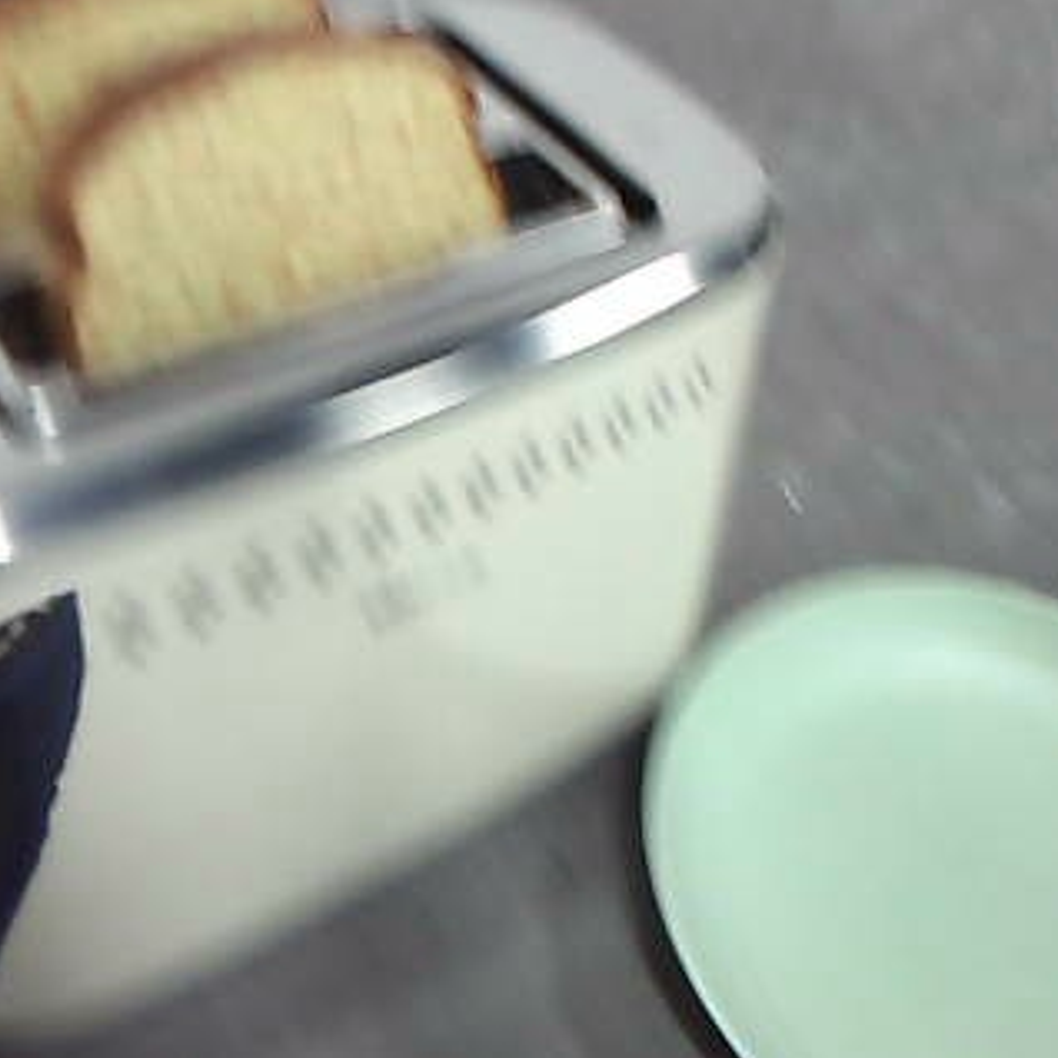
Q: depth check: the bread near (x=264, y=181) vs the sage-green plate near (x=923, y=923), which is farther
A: sage-green plate
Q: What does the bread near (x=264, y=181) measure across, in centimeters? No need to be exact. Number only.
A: 6
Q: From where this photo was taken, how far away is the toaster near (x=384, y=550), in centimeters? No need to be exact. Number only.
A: 33
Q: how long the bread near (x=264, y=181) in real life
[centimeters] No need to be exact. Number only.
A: 10
